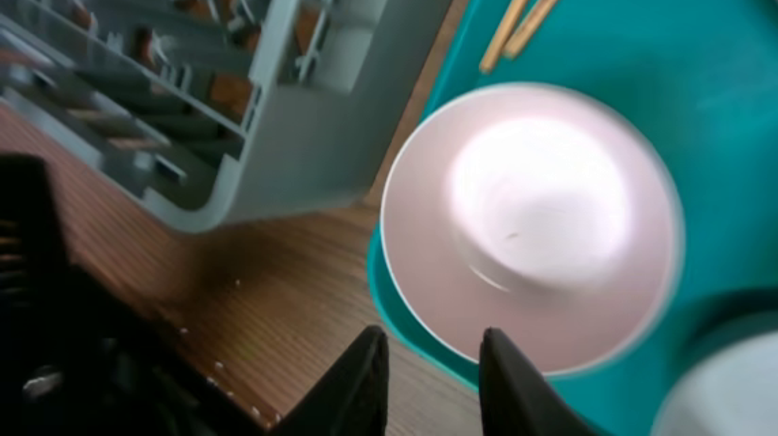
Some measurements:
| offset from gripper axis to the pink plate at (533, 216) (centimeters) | right 5.0, then down 3.2 |
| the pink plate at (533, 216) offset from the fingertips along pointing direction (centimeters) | 12.2 |
